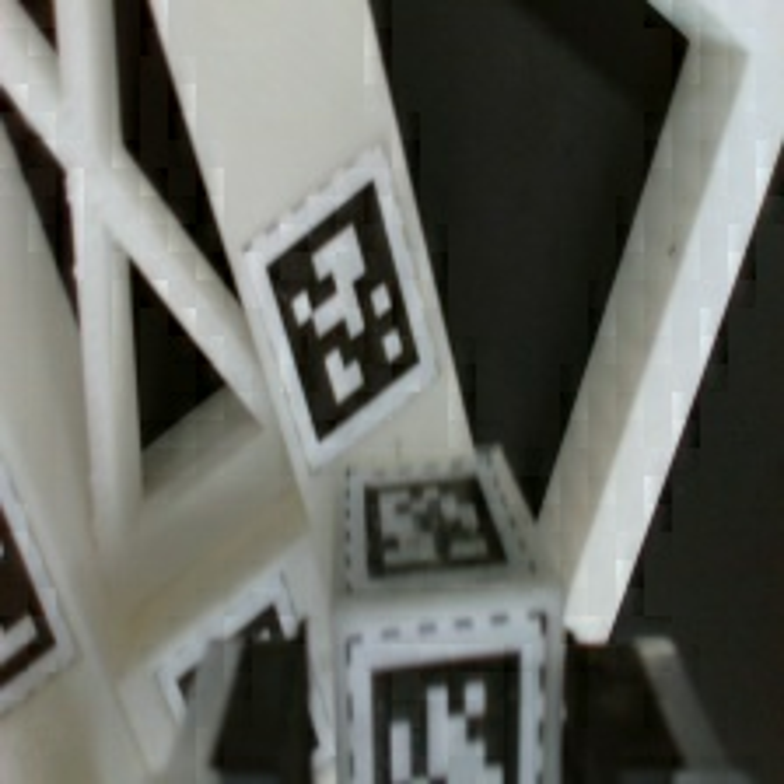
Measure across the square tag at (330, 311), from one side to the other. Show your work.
Physical size: about 2.6 cm
Edges: (264, 328), (417, 291)
Size in pixels = sqrt((417 - 264)^2 + (328 - 291)^2) = 157 px
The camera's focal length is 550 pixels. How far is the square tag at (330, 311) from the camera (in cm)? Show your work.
Depth = focal length * physical size / size in pixels = 550 * 2.6 / 157 = 9.1 cm
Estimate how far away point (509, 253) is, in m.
0.200
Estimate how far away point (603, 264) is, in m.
0.205
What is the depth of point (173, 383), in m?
0.188
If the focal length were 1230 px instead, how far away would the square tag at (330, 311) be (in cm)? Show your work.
Depth = focal length * physical size / size in pixels = 1230 * 2.6 / 157 = 20.4 cm
